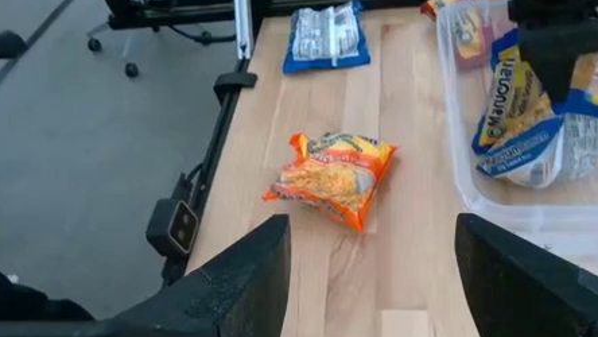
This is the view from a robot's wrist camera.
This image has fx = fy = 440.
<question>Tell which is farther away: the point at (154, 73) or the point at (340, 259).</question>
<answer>point at (154, 73)</answer>
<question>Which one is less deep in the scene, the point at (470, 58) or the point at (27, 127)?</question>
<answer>point at (470, 58)</answer>
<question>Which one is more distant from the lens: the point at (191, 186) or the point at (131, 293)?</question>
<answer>point at (131, 293)</answer>
